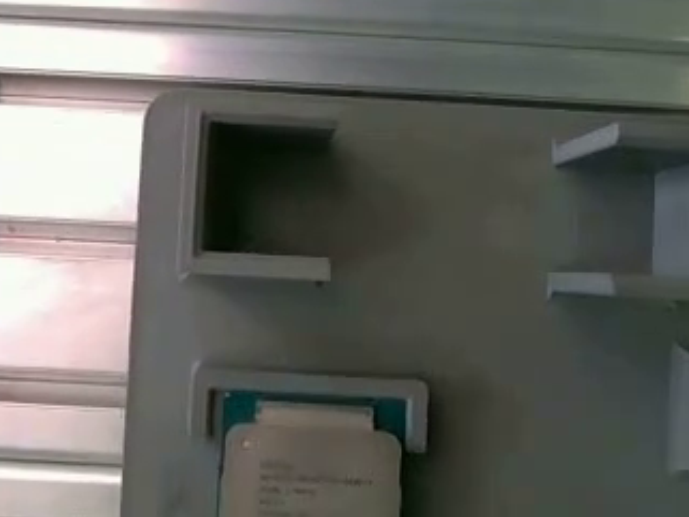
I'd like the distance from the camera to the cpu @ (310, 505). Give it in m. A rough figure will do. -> 0.21
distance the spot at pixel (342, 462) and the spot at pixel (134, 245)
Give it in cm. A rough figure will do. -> 8
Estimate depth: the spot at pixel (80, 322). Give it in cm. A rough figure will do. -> 22
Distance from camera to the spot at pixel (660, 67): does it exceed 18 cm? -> Yes.
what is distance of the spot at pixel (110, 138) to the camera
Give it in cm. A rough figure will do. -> 22
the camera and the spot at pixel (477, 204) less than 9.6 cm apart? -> No.
